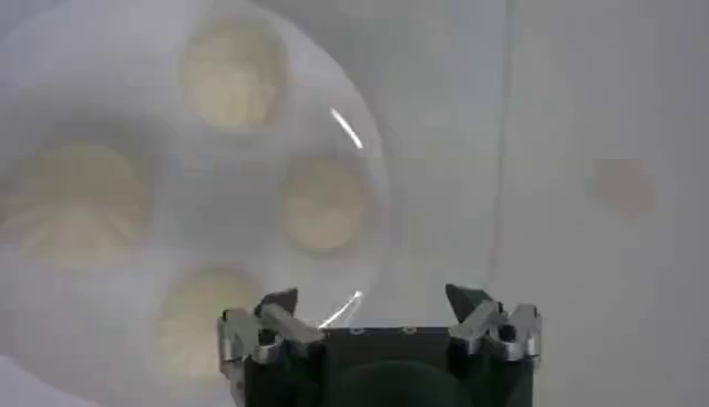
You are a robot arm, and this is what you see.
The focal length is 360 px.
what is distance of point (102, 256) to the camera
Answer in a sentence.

It's 0.255 metres away.

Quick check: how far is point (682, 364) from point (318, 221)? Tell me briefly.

Best guess: 0.328 metres.

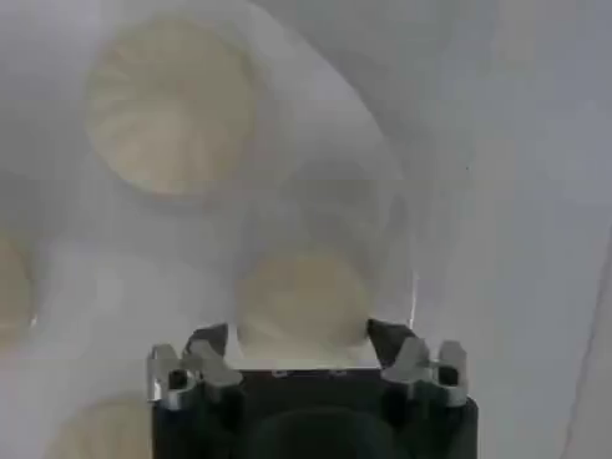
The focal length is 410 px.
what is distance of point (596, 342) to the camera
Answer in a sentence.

It's 0.326 metres away.

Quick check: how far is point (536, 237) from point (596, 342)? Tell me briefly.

Best guess: 0.105 metres.

